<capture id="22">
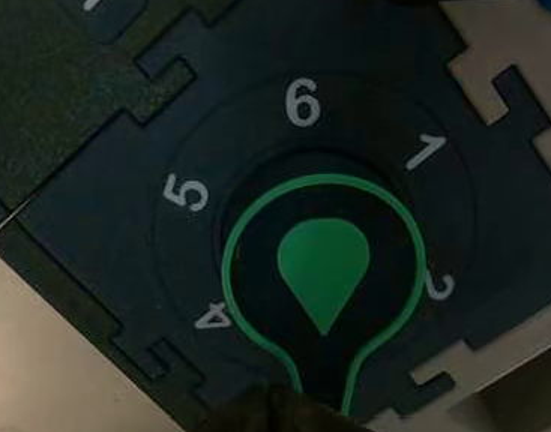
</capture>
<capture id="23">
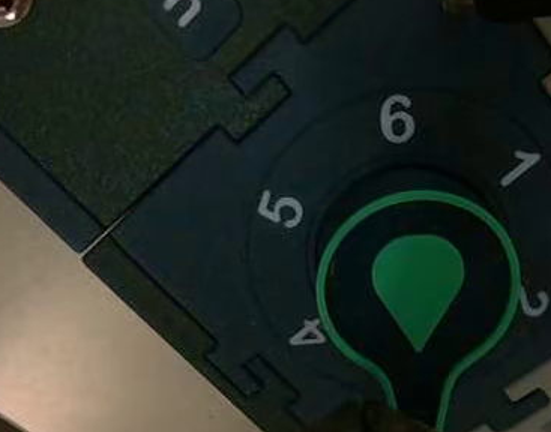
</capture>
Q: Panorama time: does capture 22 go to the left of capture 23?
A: No
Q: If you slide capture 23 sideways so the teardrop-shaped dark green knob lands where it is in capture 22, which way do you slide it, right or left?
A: Left
